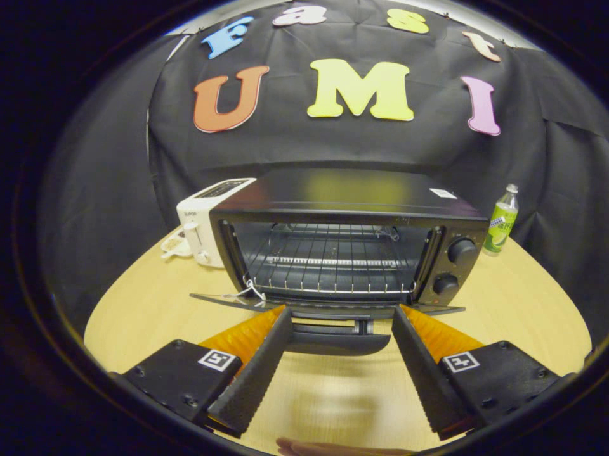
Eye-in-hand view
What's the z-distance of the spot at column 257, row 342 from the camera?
96 mm.
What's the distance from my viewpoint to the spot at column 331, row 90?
542 mm.
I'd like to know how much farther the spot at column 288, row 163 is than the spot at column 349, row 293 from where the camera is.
365 mm.
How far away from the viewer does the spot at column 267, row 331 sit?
111 mm.
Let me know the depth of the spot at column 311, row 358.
223 mm.
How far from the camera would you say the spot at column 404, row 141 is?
560 mm.
